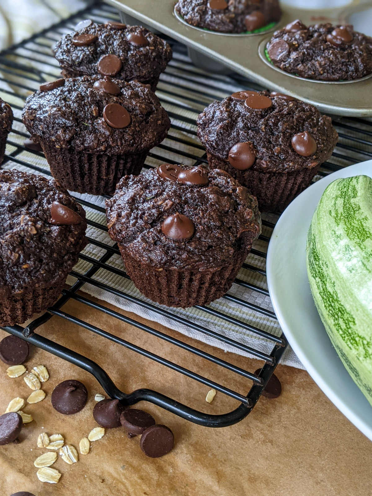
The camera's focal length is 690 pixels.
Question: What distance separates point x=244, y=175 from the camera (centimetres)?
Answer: 37.3 cm.

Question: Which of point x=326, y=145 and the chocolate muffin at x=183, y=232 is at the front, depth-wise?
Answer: The chocolate muffin at x=183, y=232.

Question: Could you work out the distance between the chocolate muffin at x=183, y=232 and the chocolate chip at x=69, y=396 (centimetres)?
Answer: 9.3 cm.

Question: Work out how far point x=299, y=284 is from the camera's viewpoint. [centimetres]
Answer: 31.9 cm.

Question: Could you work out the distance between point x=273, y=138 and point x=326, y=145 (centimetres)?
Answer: 3.1 cm.

